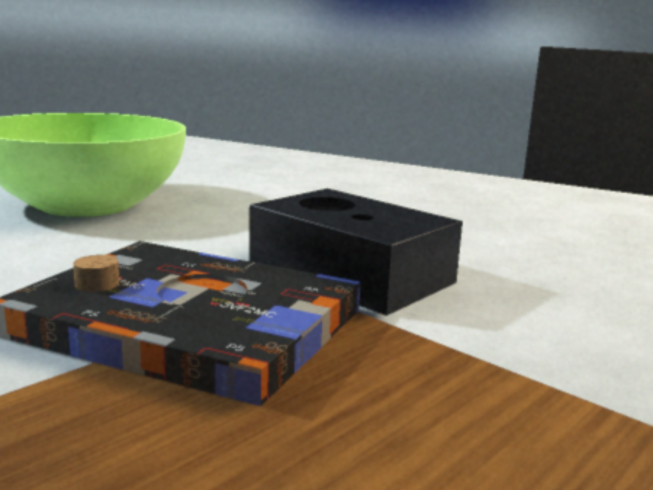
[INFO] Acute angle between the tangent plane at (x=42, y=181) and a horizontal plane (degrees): 61°
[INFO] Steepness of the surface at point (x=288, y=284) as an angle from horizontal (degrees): 0°
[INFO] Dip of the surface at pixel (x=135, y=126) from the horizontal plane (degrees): 83°
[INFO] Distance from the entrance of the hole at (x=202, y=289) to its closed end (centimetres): 0.3 centimetres
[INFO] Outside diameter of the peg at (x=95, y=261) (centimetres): 2.4 centimetres
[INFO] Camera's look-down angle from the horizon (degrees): 18°
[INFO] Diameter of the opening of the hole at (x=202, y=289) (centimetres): 5.1 centimetres
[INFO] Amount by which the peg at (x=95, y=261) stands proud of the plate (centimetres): 1.4 centimetres
